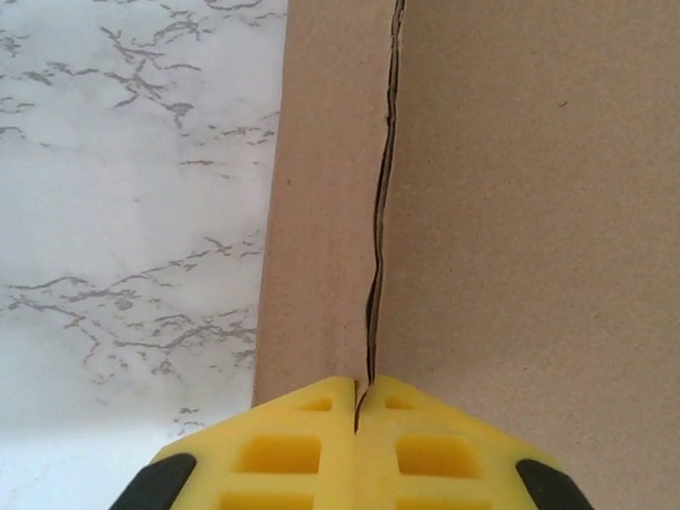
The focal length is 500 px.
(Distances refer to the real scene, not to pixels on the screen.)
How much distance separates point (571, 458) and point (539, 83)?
0.326ft

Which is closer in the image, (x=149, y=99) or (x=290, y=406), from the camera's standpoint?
(x=290, y=406)

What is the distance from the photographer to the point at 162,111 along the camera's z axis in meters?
0.11

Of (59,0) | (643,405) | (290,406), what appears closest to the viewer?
(290,406)

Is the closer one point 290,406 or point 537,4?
point 290,406

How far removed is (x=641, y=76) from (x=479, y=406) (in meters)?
0.10

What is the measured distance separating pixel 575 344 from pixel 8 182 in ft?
0.47

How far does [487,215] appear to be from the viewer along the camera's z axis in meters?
0.13

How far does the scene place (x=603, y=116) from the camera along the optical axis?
0.415 feet

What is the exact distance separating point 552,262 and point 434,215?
3.4 centimetres

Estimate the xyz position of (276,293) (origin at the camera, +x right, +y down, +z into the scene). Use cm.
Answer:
(-1.5, 0.9, 11.8)

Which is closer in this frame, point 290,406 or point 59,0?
point 290,406

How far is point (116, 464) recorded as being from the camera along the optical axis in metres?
0.12

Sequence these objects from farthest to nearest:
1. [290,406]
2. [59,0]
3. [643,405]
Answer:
[643,405], [59,0], [290,406]

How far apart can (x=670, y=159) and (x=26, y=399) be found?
0.17 m

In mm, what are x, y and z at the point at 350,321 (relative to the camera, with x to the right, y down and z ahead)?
(3, 16, 123)

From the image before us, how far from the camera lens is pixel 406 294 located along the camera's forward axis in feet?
0.41

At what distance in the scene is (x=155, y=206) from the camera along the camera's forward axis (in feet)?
0.37

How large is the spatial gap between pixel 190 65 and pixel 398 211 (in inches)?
2.36

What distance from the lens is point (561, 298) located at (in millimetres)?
128

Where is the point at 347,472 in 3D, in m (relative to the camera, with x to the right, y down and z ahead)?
(0.001, 0.027, 0.061)

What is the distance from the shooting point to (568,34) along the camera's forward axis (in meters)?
0.12

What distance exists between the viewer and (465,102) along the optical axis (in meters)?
0.12
